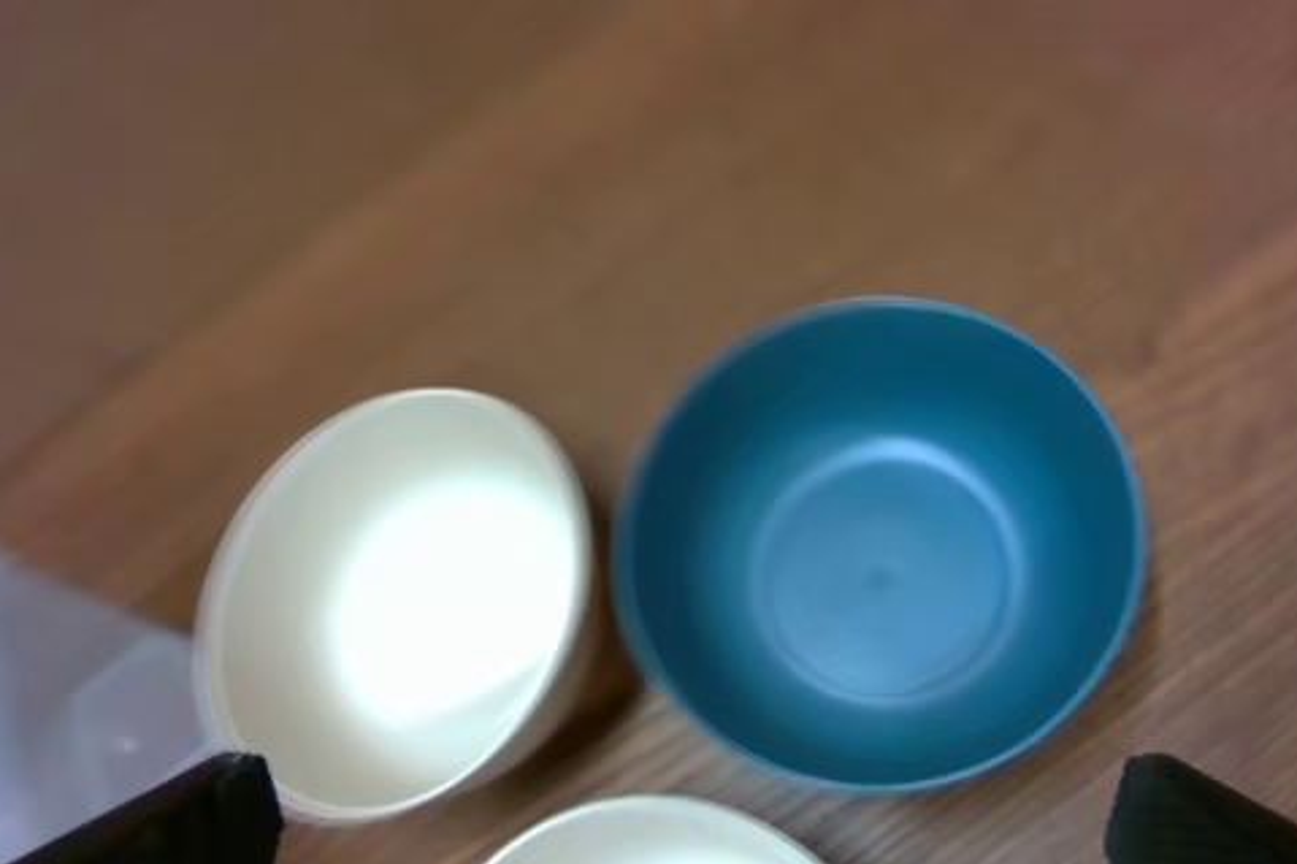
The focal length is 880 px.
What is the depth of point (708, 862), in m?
0.307
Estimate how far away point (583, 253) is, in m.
0.458
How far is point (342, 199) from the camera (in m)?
0.529
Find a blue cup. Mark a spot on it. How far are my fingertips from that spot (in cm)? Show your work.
Where the fingertips would meet: at (678, 806), depth ≈ 9.5 cm
Blue cup: at (884, 518), depth ≈ 35.1 cm
Ahead = object depth - fingertip depth = 35.1 - 9.5 = 25.6 cm
Right of the fingertips ≈ 8.2 cm
Down from the fingertips ≈ -2.1 cm
Total distance = sqrt(ahead^2 + right^2 + down^2) = sqrt(25.6^2 + 8.2^2 + (-2.1)^2) = 27.0 cm
